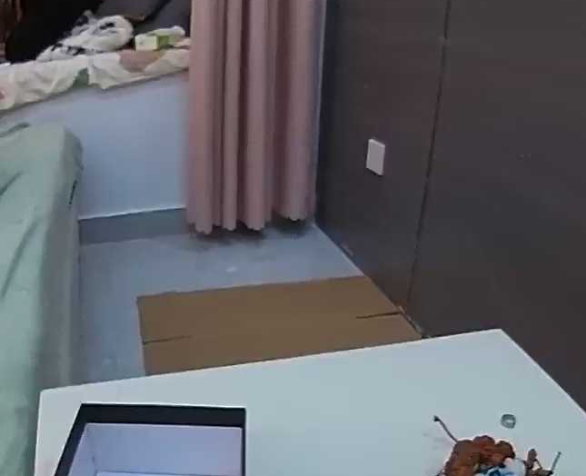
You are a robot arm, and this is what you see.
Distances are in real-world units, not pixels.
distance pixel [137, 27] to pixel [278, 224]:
0.87 m.
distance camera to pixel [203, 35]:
1.58 m.
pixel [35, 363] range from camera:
0.49 m.
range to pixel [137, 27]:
1.80 m.
